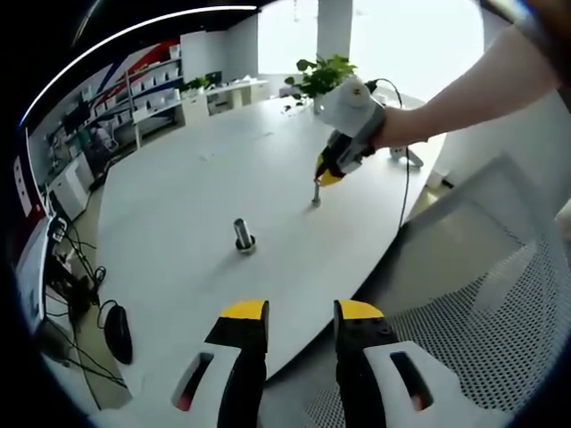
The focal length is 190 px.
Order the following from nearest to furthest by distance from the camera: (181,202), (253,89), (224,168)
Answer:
(181,202), (224,168), (253,89)

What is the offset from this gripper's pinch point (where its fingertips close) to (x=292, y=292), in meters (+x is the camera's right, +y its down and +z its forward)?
(-0.008, 0.061, 0.142)

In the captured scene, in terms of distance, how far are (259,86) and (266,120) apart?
282.0 cm

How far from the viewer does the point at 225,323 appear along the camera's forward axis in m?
0.075

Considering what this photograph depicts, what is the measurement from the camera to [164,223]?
358 mm

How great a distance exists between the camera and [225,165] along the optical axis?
20.61 inches

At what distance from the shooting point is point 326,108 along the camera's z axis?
0.705 ft

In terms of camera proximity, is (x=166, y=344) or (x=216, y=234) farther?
(x=216, y=234)

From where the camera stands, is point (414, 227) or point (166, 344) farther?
point (414, 227)

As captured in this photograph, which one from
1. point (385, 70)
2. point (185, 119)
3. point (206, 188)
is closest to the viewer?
point (206, 188)

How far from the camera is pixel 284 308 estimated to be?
0.819 ft

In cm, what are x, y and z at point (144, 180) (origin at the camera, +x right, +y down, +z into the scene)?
(-54.3, -13.3, 49.3)

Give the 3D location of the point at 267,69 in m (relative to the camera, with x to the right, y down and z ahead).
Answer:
(-0.708, -3.296, 3.214)

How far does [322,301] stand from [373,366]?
0.219 metres

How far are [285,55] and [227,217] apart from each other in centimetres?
403.7

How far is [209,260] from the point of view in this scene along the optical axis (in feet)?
0.983

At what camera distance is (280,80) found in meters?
3.211

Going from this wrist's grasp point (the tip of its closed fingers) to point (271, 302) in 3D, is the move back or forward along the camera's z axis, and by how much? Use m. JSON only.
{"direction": "forward", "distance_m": 0.131}

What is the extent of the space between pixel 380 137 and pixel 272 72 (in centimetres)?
429.9

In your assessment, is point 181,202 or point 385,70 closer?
point 181,202

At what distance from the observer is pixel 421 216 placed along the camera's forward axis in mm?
335

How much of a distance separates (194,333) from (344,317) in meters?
0.247

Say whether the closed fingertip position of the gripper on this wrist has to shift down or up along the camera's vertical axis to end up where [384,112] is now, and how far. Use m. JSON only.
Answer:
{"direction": "up", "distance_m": 0.201}

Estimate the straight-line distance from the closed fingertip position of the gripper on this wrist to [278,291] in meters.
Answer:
0.158

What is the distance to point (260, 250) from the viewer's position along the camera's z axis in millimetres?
320

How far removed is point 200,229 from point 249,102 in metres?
3.500

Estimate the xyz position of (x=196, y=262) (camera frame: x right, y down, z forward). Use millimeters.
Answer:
(-182, 79, 296)
